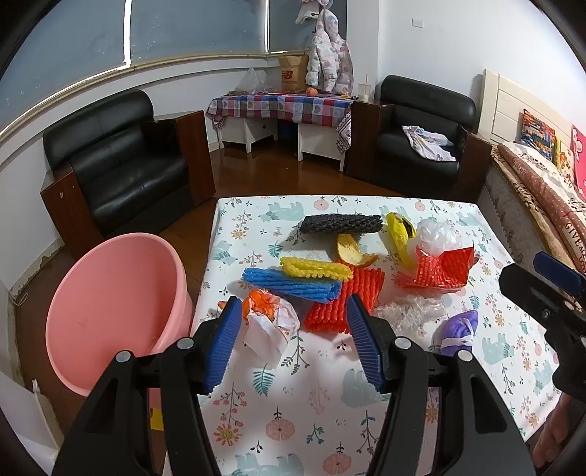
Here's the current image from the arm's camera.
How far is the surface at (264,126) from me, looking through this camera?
Approx. 1.919 meters
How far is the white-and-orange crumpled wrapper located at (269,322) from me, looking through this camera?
Approx. 0.169 meters
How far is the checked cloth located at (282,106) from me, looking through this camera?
Approx. 1.437 meters
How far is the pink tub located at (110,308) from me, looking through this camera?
Approx. 0.257 meters
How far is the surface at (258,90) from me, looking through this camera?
Approx. 1.615 meters
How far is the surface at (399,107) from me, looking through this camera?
Approx. 1.375 meters
